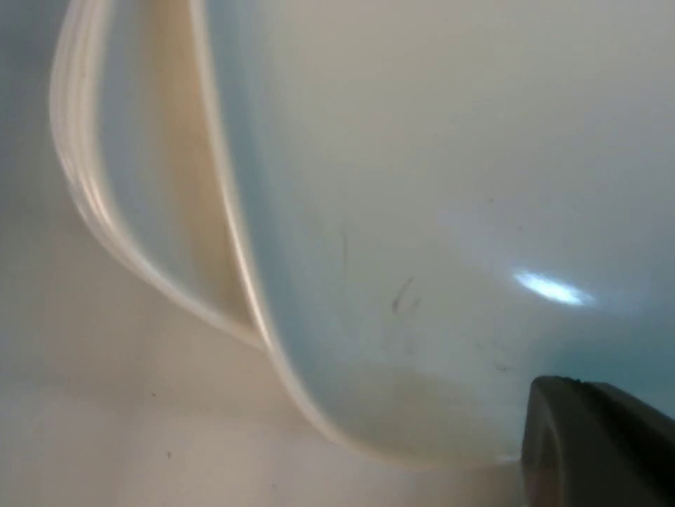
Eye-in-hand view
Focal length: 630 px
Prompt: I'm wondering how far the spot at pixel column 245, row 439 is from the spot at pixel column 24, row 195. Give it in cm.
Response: 8.6 cm

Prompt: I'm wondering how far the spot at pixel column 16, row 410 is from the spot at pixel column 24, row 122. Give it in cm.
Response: 7.1 cm

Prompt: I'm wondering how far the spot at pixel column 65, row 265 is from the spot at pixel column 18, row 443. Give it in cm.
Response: 4.4 cm

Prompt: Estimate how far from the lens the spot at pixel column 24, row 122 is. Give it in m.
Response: 0.162 m

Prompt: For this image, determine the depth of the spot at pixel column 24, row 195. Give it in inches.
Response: 6.3 in

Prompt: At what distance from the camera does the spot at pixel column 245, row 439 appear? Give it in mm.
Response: 175 mm

